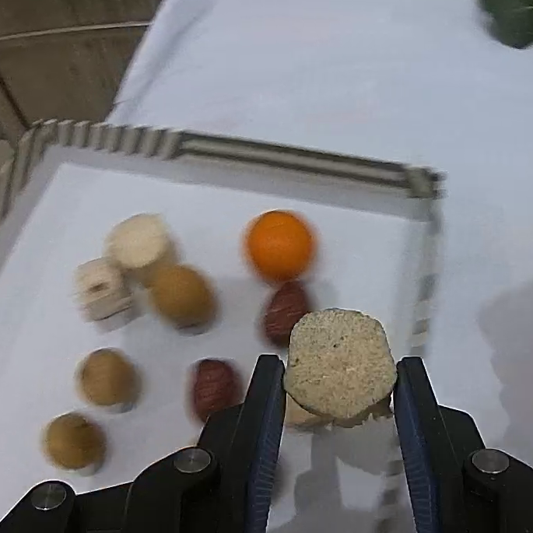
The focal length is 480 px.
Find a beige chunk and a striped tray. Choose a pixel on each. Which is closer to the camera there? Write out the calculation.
Beige chunk: pixel (338, 368), depth: about 11.5 cm
Striped tray: pixel (85, 143), depth: about 23.7 cm
Comparison: 11.5 < 23.7
Closer: beige chunk
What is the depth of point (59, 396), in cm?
18.7
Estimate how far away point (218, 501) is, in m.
0.073
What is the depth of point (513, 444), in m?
0.180
